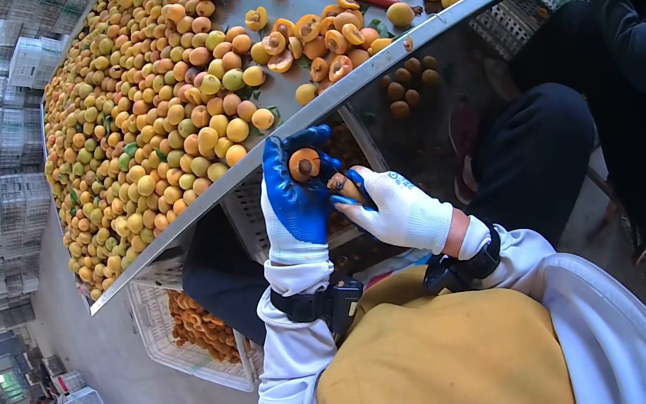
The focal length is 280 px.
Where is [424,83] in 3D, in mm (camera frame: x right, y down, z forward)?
(287, -324, 702)

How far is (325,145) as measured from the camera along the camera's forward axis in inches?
31.45

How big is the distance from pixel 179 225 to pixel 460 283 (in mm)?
465

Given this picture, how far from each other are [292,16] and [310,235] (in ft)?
1.255

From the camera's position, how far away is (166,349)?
915mm

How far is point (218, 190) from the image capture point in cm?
43.7

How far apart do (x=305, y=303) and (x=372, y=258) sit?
54.4 centimetres

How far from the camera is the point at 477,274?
0.284 meters

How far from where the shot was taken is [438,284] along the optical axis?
0.952ft

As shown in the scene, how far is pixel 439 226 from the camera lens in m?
0.280

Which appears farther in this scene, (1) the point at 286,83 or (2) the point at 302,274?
(1) the point at 286,83

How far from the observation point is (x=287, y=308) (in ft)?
1.034

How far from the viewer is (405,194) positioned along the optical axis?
0.958 ft

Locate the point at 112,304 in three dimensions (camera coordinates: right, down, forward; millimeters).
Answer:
(-1284, 643, 1302)

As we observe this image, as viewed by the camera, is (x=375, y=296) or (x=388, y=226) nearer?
(x=388, y=226)

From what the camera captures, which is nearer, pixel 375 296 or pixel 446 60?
pixel 375 296

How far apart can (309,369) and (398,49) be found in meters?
0.430

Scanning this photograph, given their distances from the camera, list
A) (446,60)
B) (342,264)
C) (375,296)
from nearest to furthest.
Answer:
(375,296), (446,60), (342,264)

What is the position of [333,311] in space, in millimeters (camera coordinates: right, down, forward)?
(14, 132, 323)

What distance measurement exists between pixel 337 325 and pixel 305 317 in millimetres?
48

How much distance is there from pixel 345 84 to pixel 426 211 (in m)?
0.196

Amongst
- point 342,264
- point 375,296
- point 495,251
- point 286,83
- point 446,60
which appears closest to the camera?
point 495,251

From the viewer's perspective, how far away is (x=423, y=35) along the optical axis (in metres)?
0.310
